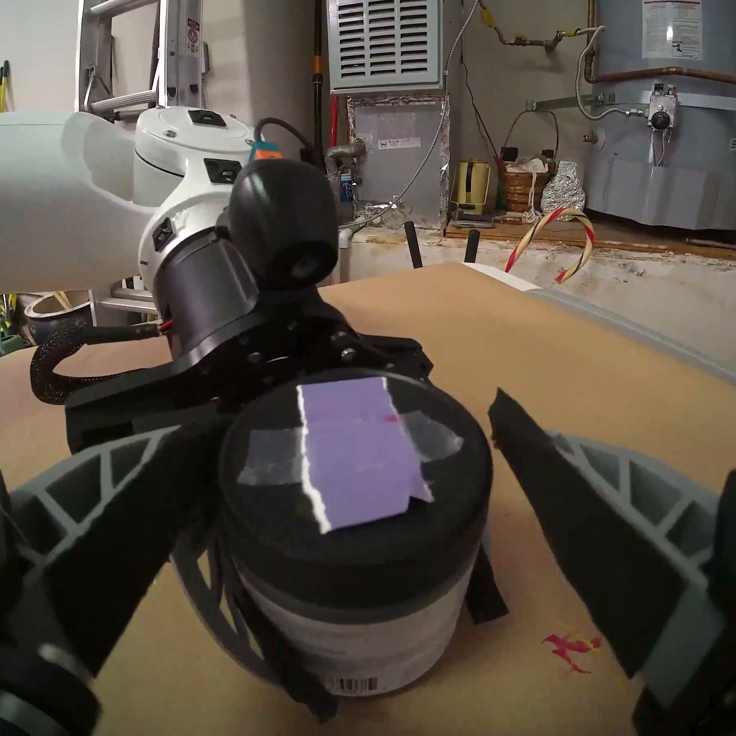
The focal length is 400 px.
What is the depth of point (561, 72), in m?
1.588
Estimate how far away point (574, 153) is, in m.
1.507
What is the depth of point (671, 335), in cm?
121.2
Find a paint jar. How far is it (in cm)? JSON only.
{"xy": [364, 596], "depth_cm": 7.7}
